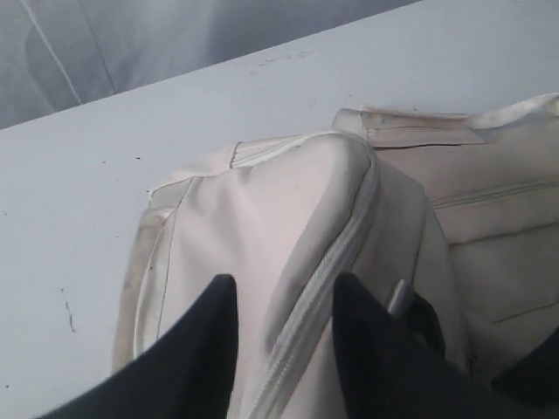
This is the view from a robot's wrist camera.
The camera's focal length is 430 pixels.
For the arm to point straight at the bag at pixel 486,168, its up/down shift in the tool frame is 4.0 centimetres down.
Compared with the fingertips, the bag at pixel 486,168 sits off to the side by 17.4 centimetres right.
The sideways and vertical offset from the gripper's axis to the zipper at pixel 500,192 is 18.0 centimetres right and 5.5 centimetres down.
